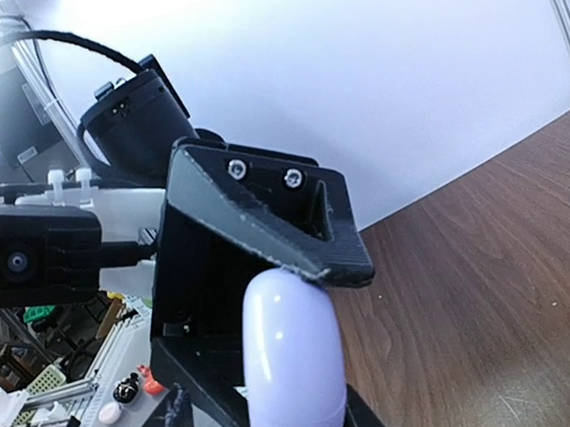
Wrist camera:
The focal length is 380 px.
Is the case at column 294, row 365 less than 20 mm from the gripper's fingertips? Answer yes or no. No.
